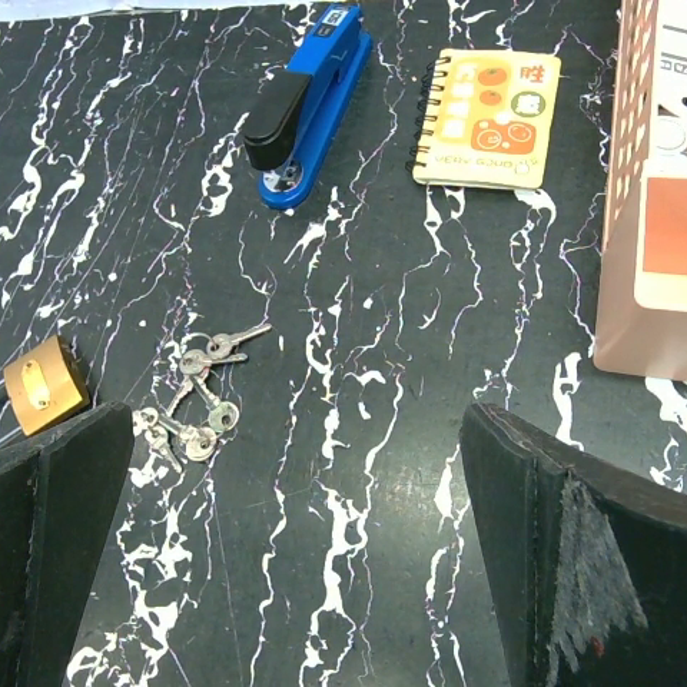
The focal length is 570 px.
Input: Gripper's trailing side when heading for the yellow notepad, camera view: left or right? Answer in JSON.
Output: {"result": "left"}
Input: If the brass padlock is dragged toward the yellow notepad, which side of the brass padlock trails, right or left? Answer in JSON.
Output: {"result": "left"}
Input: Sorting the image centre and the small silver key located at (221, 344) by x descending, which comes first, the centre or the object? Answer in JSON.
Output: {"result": "the centre"}
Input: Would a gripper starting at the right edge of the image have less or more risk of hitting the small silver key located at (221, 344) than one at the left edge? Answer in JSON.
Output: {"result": "less"}
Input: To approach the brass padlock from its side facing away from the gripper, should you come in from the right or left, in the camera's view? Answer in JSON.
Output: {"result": "left"}
